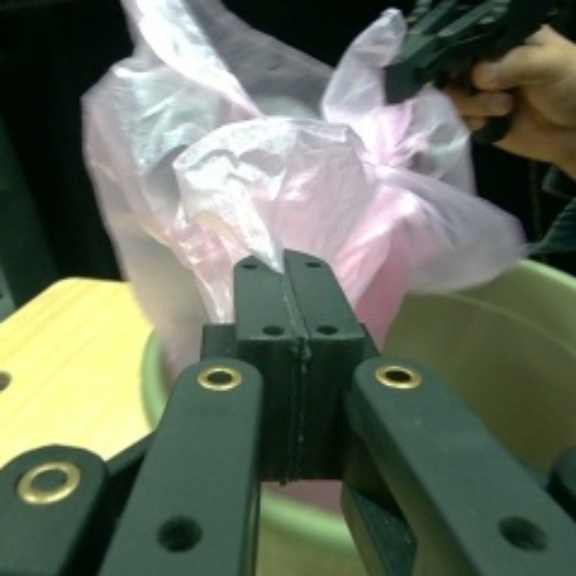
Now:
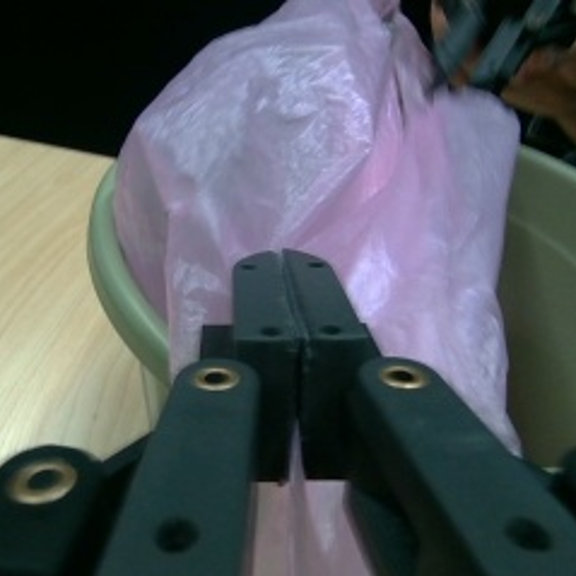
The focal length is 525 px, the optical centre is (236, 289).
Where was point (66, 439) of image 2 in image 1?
hidden
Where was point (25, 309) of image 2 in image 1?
[123, 429]
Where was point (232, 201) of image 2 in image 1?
hidden
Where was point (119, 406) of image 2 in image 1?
hidden
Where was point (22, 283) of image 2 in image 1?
[121, 405]
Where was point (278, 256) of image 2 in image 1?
moved
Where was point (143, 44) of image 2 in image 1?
hidden
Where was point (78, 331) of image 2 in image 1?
hidden
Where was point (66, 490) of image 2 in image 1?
on the gripper
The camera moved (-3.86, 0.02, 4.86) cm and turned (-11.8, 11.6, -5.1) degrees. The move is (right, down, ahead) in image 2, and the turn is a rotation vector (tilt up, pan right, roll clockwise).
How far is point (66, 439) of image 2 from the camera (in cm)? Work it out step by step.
Same point in image 1: hidden, so can't triangulate
Depth by eye ≈ 33.0 cm
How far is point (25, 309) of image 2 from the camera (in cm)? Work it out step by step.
Same point in image 1: (123, 429)
Lens distortion: small
With the camera's turn undone = (123, 429) rotated by (11.8, -11.6, 5.1) degrees = (3, 307)
Parallax in x = 3 - 25 = -22 px
Pixels from centre = 3 - 236 = -233 px
Depth = (focal length * move right - pixels from centre * move ahead) / parallax = (525 * (-3.86) - (-233) * 4.86) / (-22) = (-2026.5 - (-1132.38)) / (-22) = -894.12 / (-22) = 40.6 cm
